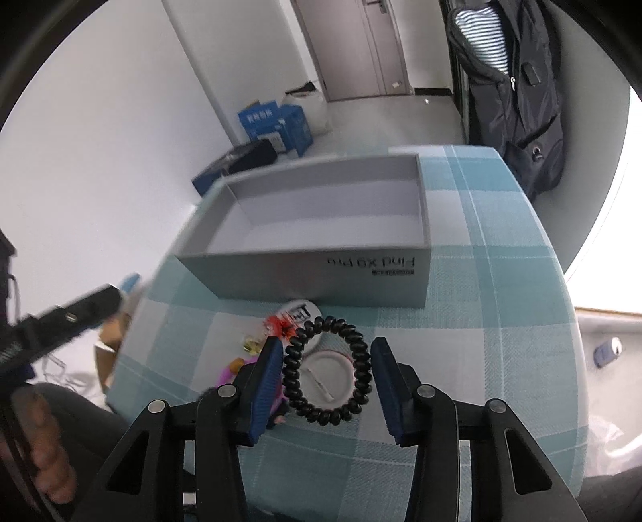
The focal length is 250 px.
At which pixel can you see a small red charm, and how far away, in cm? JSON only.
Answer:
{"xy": [278, 323], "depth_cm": 17.4}

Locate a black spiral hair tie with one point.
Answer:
(326, 369)

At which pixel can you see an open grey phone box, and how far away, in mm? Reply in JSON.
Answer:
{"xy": [321, 237], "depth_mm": 223}

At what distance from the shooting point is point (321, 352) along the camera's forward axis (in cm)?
16.1

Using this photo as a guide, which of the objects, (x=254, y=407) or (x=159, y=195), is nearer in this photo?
(x=254, y=407)

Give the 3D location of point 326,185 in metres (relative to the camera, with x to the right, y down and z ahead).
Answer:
(-0.001, -0.081, 0.206)

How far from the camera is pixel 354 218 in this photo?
22.4 centimetres

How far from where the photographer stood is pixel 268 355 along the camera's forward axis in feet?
0.326

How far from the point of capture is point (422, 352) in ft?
0.471

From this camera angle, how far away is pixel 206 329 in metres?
0.201

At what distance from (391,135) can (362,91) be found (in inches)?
44.98

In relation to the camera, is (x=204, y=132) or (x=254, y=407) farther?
(x=204, y=132)

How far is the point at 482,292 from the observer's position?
15.1 centimetres

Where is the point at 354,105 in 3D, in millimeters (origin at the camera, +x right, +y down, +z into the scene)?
(225, -1497, 1758)

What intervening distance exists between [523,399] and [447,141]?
1.376 m

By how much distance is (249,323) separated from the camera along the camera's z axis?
0.193 metres

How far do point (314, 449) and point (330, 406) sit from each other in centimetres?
3.0

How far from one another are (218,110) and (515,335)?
4.893 ft

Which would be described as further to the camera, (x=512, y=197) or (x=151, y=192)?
(x=151, y=192)

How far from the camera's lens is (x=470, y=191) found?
0.684 feet
